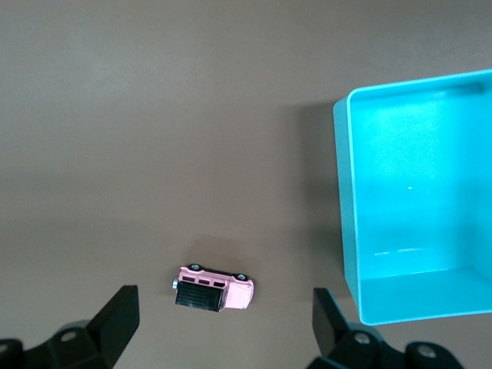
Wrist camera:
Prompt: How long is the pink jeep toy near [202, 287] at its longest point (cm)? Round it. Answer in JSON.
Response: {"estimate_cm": 13}

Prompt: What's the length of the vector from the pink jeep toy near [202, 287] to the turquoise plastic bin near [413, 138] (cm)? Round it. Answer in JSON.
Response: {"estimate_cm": 40}

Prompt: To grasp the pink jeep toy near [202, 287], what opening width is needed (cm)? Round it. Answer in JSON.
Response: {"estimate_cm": 6}

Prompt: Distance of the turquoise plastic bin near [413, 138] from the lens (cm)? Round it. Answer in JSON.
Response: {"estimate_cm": 45}

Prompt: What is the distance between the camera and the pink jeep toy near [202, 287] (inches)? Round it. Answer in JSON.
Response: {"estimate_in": 18}

